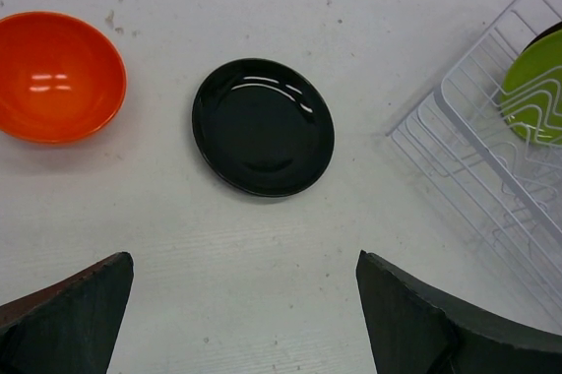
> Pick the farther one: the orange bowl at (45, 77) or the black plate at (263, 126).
black plate
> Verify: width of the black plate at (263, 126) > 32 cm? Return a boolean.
False
